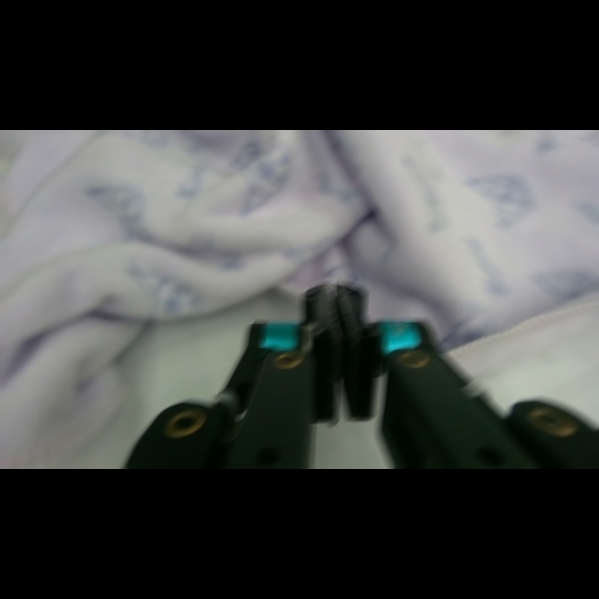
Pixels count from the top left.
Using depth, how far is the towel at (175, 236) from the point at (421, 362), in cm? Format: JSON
{"estimate_cm": 12.0}

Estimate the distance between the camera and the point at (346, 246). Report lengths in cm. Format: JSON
{"estimate_cm": 14.4}

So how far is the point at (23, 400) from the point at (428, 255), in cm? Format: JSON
{"estimate_cm": 17.3}

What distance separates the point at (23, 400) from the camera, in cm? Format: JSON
{"estimate_cm": 11.4}

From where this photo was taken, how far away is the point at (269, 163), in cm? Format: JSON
{"estimate_cm": 16.1}

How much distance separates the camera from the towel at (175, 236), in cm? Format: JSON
{"estimate_cm": 14.3}

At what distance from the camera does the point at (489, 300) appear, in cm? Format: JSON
{"estimate_cm": 12.9}

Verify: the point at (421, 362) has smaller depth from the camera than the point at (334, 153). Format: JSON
{"estimate": true}

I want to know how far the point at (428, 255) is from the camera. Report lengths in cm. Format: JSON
{"estimate_cm": 13.9}

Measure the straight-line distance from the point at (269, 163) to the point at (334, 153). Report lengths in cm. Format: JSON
{"estimate_cm": 3.5}

